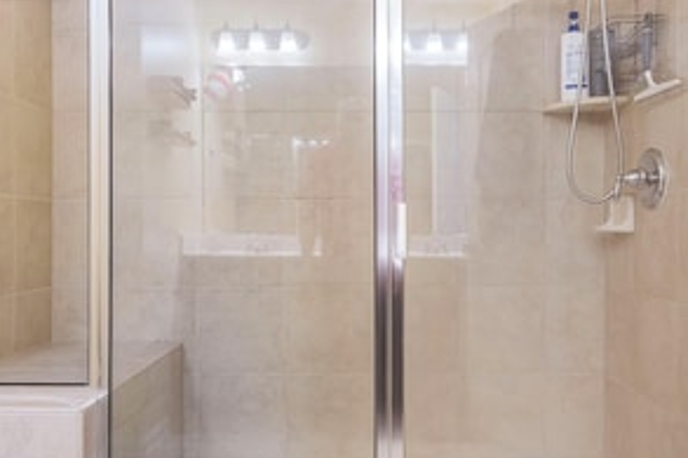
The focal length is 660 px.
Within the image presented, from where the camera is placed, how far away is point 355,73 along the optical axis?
2.27 metres

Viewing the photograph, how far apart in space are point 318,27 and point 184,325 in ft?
3.69

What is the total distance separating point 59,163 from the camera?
1874 millimetres

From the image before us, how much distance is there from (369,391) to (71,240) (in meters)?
1.06

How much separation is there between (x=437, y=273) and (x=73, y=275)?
3.45ft

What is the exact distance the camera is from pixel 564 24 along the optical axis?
2087 mm

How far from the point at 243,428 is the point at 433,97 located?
1.31m

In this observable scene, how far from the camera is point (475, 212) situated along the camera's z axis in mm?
2066

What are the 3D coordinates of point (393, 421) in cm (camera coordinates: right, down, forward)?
(13, 52, 175)

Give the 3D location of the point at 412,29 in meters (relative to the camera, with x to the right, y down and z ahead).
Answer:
(0.20, -0.60, 1.97)

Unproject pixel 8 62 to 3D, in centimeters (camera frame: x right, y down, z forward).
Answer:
(-98, -49, 194)

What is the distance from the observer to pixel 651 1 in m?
1.86

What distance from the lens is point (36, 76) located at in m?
1.97

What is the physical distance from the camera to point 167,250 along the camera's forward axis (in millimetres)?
2128

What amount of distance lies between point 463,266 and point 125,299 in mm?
1011

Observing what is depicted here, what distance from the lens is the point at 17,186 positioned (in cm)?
195

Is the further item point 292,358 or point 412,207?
point 292,358

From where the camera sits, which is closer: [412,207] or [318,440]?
[412,207]

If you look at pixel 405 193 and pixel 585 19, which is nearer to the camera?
pixel 405 193

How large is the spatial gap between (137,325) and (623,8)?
5.59ft

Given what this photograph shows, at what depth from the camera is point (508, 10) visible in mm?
2137
